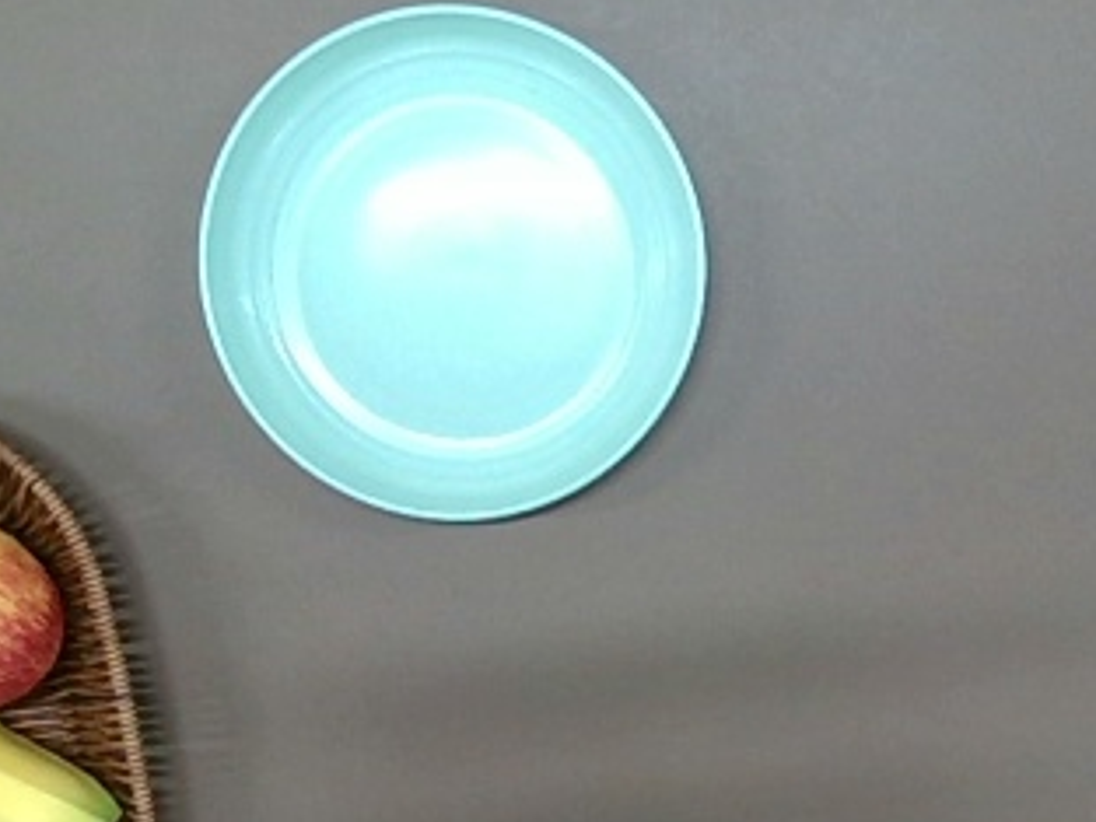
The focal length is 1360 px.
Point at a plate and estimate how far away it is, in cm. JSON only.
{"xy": [449, 236], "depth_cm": 54.4}
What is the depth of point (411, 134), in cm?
53.8
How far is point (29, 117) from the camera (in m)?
0.54
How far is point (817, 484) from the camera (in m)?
0.56
